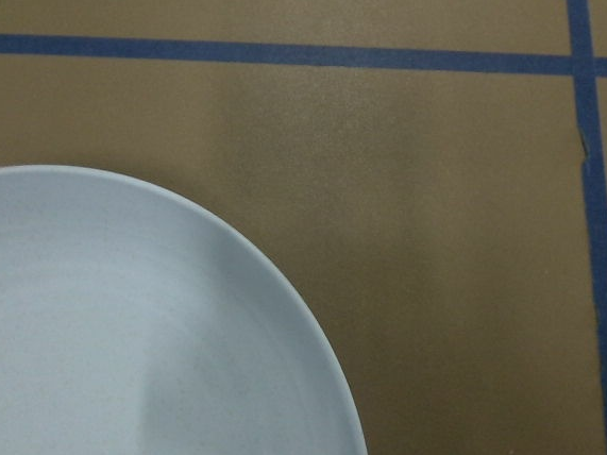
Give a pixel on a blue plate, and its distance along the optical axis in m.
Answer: [132, 343], 0.184 metres
